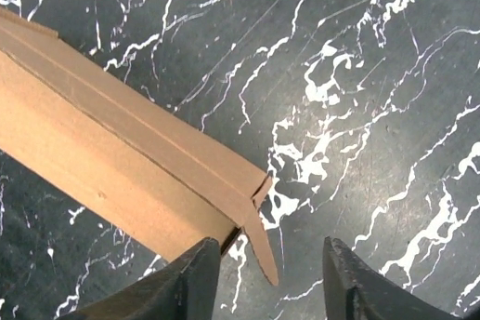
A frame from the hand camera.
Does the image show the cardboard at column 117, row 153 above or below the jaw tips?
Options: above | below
above
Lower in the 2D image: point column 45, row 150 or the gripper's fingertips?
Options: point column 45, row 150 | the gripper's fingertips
the gripper's fingertips
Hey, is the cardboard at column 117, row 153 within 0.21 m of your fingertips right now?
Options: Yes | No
Yes
